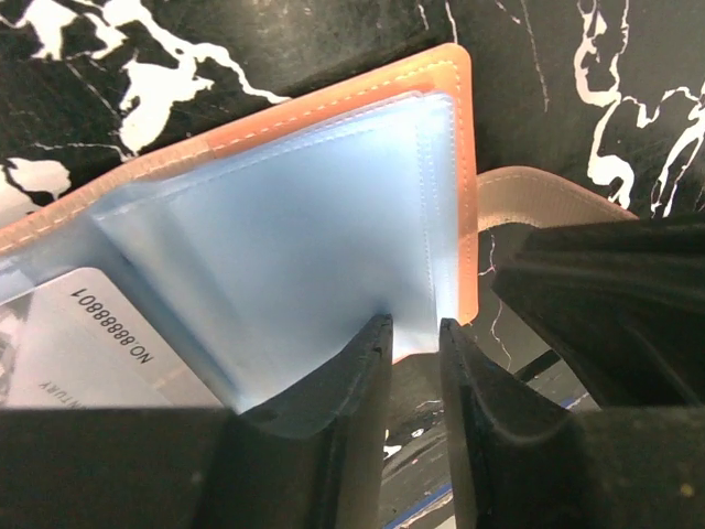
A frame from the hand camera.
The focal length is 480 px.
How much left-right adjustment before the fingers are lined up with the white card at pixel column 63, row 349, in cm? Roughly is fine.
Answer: Left by 7 cm
